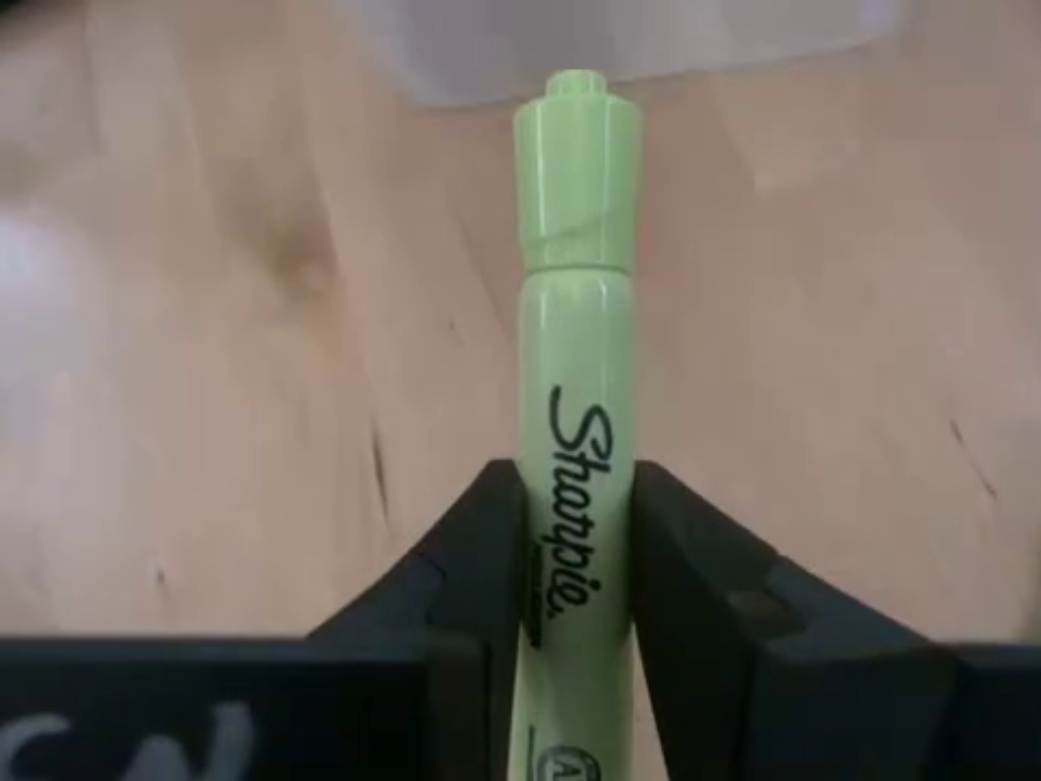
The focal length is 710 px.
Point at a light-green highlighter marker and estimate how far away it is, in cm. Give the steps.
Pixel: (577, 126)
Endpoints: (520, 425), (633, 427)
Size in the image = sqrt((633 - 520)^2 + (427 - 425)^2) = 113 px
Actual size: about 1.5 cm
Depth = focal length * actual size / size in the image = 710 * 1.5 / 113 = 9.4 cm
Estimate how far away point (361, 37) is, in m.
0.279
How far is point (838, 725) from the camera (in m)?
0.050
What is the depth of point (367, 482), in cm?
23.2
